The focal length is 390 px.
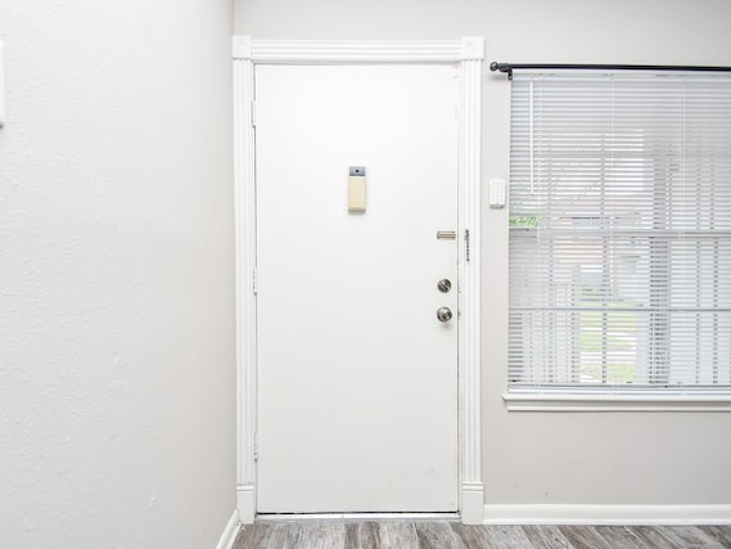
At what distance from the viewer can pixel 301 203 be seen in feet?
5.75

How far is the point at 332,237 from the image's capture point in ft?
5.76

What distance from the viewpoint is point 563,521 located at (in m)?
1.76

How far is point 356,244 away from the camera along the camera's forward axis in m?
1.76

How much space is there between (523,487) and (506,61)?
193 cm

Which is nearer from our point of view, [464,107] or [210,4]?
[210,4]

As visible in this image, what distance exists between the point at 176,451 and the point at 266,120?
1368 mm

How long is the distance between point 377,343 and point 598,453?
1.12 m

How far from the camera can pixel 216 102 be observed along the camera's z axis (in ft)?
4.96

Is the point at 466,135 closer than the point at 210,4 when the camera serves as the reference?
No

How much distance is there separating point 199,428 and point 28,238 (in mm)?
904

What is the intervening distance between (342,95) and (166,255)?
1103mm

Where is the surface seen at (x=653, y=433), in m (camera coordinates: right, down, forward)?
(1.31, 0.73, 1.79)

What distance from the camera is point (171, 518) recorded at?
1102mm

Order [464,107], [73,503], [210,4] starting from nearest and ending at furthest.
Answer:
[73,503]
[210,4]
[464,107]

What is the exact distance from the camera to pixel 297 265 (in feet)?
5.76

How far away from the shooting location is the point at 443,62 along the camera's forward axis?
1.75 m

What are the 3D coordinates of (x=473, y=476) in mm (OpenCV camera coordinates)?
(482, 905, 1746)

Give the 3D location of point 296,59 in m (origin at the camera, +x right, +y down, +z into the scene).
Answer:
(-0.31, -0.96, 1.72)

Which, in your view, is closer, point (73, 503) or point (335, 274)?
point (73, 503)

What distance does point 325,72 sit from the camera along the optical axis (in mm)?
1742

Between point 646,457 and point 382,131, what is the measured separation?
1.91 m

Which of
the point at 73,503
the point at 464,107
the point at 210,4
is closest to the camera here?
the point at 73,503
